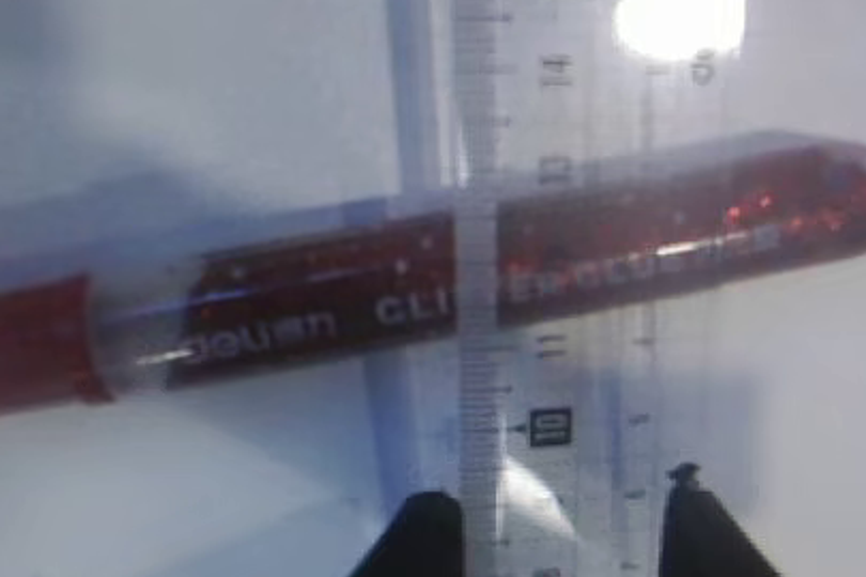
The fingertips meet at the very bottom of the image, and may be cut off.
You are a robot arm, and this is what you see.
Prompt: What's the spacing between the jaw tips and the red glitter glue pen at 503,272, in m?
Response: 0.035m

